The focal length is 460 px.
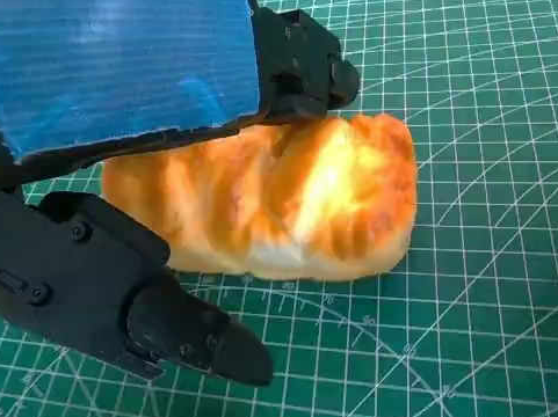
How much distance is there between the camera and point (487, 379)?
14.2 centimetres

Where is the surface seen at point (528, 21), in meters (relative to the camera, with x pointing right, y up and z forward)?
(0.119, 0.089, 0.217)

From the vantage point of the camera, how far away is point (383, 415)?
14.2 cm

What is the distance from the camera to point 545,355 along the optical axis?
0.142 m

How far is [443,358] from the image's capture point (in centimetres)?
14.7

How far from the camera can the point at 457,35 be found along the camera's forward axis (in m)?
0.221

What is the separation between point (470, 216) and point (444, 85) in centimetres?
6.8

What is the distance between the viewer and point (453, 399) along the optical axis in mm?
141

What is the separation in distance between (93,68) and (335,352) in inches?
4.89

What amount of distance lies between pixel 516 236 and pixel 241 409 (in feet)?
0.368

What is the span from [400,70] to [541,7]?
76mm

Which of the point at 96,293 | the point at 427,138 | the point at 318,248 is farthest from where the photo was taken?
the point at 427,138

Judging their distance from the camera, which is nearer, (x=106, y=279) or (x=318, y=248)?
(x=106, y=279)

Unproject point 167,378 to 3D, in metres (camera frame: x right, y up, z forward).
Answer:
(-0.039, -0.060, 0.159)

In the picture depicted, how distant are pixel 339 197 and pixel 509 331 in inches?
2.78

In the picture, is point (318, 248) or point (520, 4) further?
point (520, 4)

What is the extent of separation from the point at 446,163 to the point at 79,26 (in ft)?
0.519

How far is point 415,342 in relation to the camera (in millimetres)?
151

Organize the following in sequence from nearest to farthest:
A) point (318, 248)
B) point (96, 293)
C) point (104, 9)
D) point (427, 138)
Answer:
1. point (104, 9)
2. point (96, 293)
3. point (318, 248)
4. point (427, 138)

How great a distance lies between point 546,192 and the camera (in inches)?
6.71

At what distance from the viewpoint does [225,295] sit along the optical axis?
172mm

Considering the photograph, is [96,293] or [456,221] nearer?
[96,293]

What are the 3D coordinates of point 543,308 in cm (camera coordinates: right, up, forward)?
(8.5, -3.2, 15.0)
